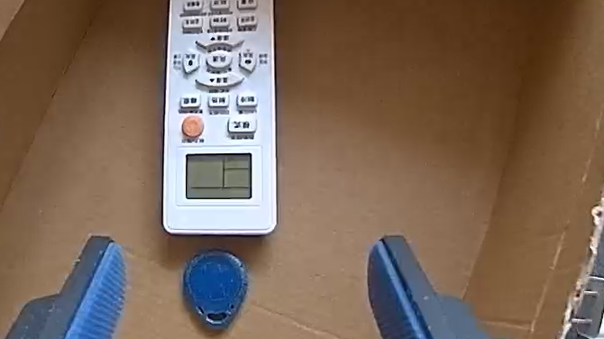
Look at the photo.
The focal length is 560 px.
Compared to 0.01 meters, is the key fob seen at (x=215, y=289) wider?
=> Yes.
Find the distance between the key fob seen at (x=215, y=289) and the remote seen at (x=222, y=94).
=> 8.2 centimeters.
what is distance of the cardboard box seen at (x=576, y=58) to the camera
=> 17.5 centimeters.
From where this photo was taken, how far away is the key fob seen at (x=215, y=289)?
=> 22.2 centimeters.
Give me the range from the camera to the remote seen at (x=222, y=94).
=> 23.3 centimeters.
